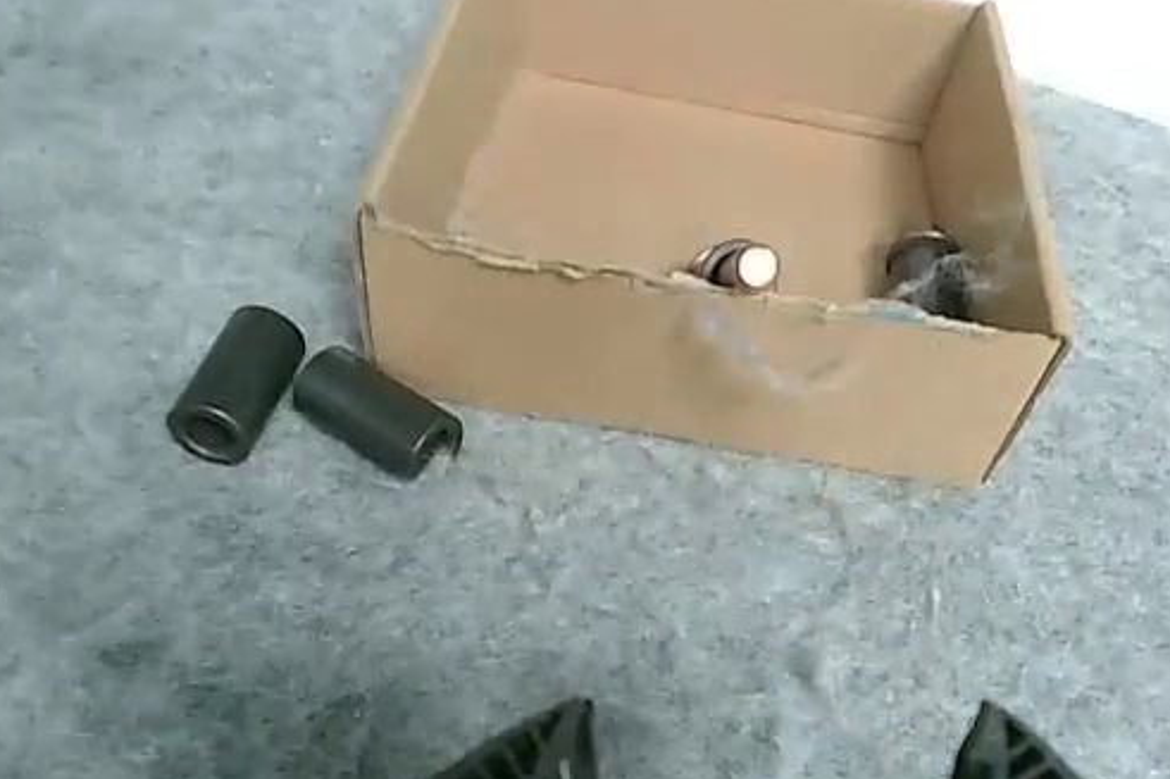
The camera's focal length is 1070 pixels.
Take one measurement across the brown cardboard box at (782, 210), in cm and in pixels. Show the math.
Physical size ≈ 15.0 cm
Edges: (384, 144), (1054, 255)
Size in the image = √((1054 - 384)² + (255 - 144)²) = 679 px
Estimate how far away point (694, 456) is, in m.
0.257
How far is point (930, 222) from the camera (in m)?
0.331
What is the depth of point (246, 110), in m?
0.313
